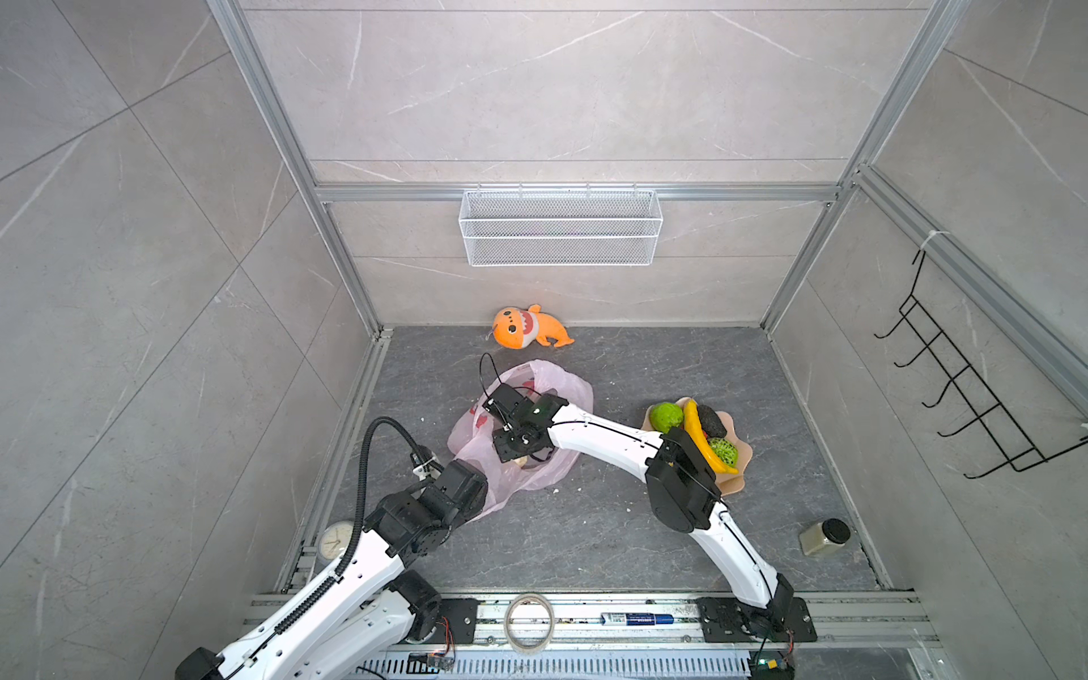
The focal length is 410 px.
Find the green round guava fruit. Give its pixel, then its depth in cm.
(663, 416), 92.4 cm
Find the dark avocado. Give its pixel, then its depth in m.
(713, 427), 0.932 m
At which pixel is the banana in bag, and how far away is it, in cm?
(692, 408), 94.5 cm
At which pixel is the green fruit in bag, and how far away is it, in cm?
(723, 449), 88.5 cm
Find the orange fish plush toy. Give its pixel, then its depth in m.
(515, 328), 1.113 m
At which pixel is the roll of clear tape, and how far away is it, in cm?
(528, 595), 76.1 cm
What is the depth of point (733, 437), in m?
0.944
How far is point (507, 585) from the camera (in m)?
0.792
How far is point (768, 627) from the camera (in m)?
0.640
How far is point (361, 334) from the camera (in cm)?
122.6
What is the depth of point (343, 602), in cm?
45.9
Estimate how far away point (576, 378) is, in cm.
84.0
